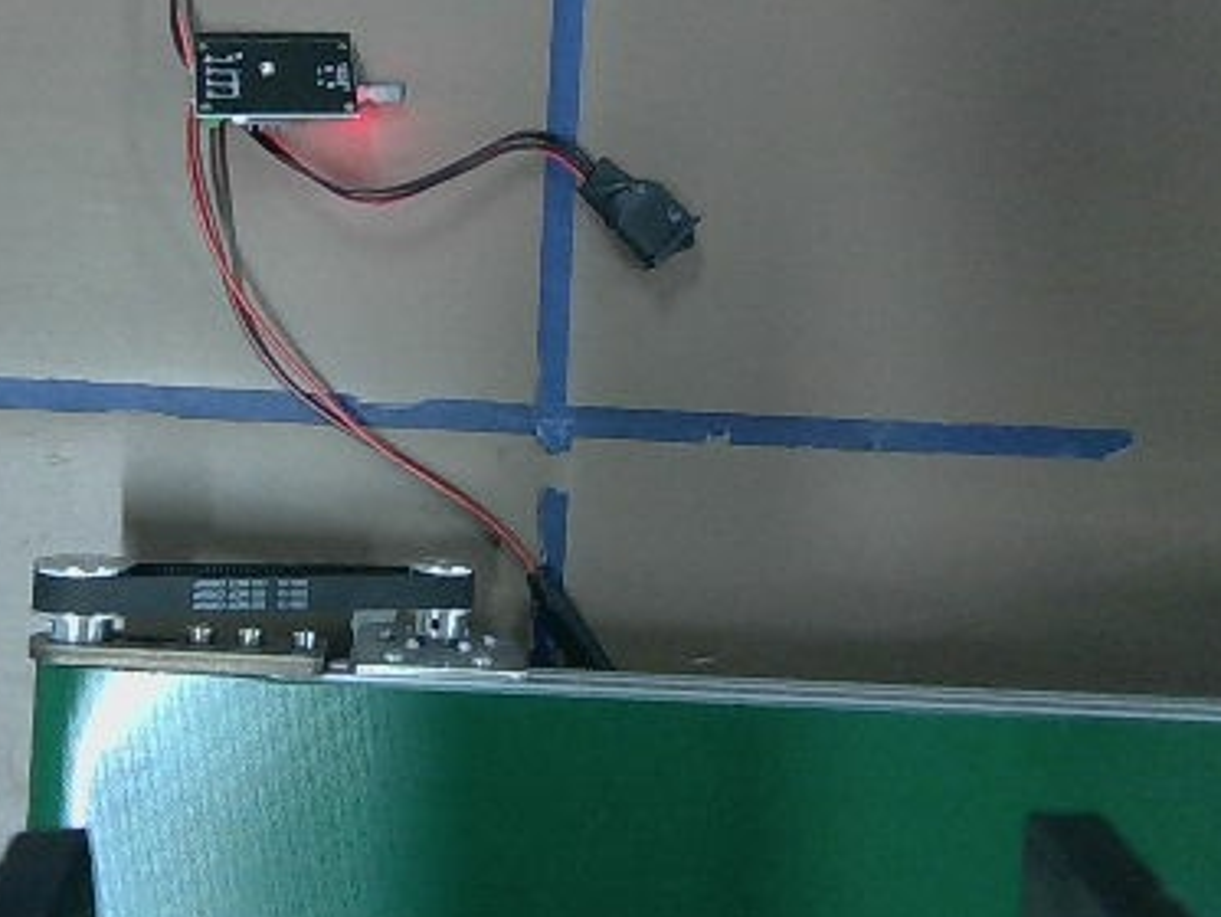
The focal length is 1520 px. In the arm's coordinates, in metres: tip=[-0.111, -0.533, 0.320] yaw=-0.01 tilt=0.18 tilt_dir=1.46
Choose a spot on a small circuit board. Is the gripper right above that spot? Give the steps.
Small circuit board: pixel (279, 83)
Where the gripper would land: (463, 567)
Error right in the picture ≈ -0.053 m
Error up in the picture ≈ 0.149 m
Picture right, in the arm's axes = (cos(yaw), sin(yaw)) = (cos(-0.01), sin(-0.01)) = (1.000, -0.010)
Picture up, in the arm's axes = (-sin(yaw), cos(yaw)) = (0.010, 1.000)
Move = error right × picture right + error up × picture up = -0.053 × (1.000, -0.010) + 0.149 × (0.010, 1.000) = (-0.052, 0.150) m
Goal = tip + move = (-0.111, -0.533) + (-0.052, 0.150) = (-0.163, -0.383) m
Distance to move = √((-0.052)² + 0.150²) = 0.159 m
Lined up (within 0.02 m)? 0.159 ≥ 0.02, so no
